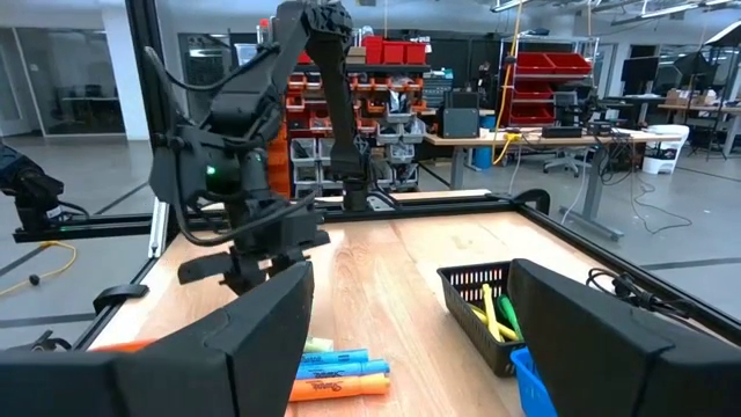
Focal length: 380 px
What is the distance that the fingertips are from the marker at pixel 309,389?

Straight-line range from the fingertips to the marker at pixel 309,389: 28.9 centimeters.

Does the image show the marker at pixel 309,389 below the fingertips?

Yes.

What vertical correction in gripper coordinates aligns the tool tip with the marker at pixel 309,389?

The up/down offset of the marker at pixel 309,389 from the tool axis, in the gripper frame, is 22.3 centimeters down.

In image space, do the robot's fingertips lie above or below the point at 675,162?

In the shot, the robot's fingertips are below the point at 675,162.

